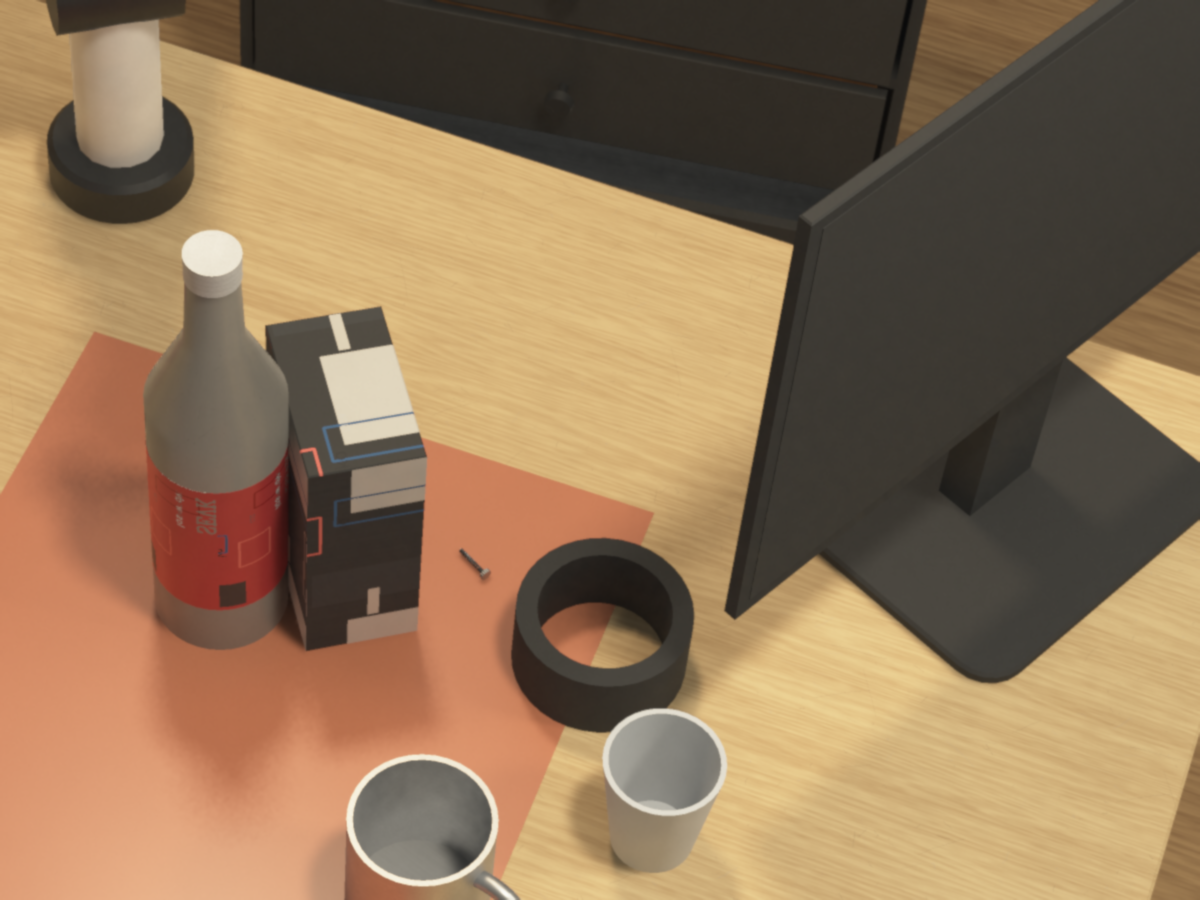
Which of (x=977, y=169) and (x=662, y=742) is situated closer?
(x=977, y=169)

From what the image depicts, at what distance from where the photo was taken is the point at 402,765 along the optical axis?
172.0 centimetres

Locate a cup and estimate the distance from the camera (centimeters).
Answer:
(660,779), 179.9 centimeters

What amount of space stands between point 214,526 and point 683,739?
10.89 inches

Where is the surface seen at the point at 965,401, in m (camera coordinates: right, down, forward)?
(0.197, -0.026, 1.774)

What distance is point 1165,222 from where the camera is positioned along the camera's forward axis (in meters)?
1.83

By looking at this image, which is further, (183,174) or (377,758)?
(183,174)

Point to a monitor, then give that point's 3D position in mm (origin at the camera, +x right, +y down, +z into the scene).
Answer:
(977, 346), at (199, -55, 1733)

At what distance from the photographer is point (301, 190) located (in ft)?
6.78

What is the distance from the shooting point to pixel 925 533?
1.93 m

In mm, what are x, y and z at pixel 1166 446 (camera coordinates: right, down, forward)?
(342, -2, 1982)

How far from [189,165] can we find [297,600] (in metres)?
0.33

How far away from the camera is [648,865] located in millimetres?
1781

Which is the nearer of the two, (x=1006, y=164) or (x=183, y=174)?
(x=1006, y=164)

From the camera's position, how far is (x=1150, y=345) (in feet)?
10.44

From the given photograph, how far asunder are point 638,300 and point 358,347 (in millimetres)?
298

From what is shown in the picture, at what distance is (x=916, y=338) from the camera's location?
166.0cm

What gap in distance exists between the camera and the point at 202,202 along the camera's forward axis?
2053mm

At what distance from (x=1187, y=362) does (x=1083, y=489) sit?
1250mm
